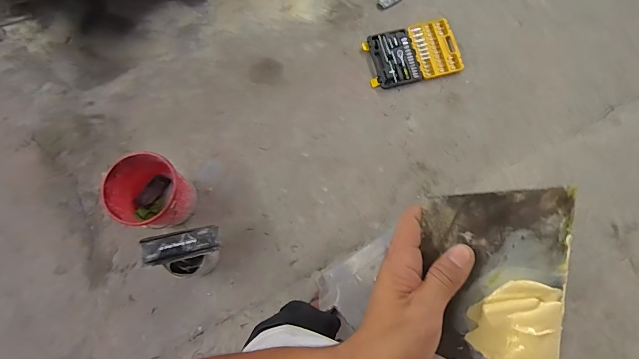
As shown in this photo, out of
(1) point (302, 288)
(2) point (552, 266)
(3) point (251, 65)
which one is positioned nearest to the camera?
(2) point (552, 266)

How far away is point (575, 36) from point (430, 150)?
3.011 feet

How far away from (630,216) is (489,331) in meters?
1.700

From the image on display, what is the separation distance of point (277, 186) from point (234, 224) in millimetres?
231

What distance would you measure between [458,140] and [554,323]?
1497 mm

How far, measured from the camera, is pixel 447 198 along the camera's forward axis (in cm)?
26.0

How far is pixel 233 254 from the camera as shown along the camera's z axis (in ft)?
5.048

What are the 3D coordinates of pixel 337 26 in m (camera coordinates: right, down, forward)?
(0.093, -0.749, 1.791)

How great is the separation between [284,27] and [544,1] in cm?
128.8

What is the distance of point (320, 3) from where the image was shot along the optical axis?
182.4 cm

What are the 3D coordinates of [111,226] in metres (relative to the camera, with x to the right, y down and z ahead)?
(-0.870, 0.200, 1.615)

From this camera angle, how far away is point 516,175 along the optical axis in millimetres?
1547

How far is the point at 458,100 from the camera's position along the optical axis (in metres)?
1.657

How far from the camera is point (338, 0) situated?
1827 mm

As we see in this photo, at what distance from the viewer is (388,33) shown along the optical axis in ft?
5.687

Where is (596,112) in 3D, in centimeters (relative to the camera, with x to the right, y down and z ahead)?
(128.0, -30.9, 156.6)

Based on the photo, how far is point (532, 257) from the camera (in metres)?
0.234

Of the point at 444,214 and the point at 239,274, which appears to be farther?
the point at 239,274

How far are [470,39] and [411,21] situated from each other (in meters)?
0.305

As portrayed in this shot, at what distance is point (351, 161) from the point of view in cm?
159.5

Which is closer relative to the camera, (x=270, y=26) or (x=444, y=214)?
(x=444, y=214)

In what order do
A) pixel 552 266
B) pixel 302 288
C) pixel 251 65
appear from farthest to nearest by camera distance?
pixel 251 65 → pixel 302 288 → pixel 552 266
